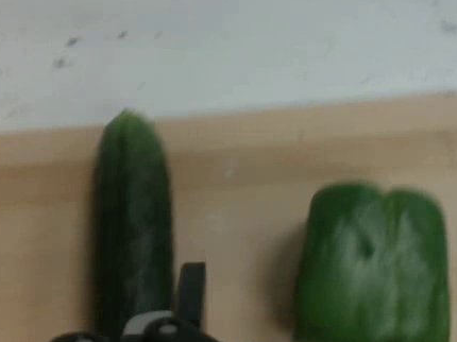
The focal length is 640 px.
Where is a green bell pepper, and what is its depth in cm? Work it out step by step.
Pixel: (372, 291)
Edges: (299, 276), (447, 286)
Size in pixels = √((447 − 299)² + (286 − 276)²) = 148 px
Physical size ≈ 6.1 cm
Distance = focal length × physical size / size in pixels = 640 × 6.1 / 148 = 26.4 cm
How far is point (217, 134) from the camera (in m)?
0.351
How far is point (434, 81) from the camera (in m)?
0.366
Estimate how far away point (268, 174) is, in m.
0.343
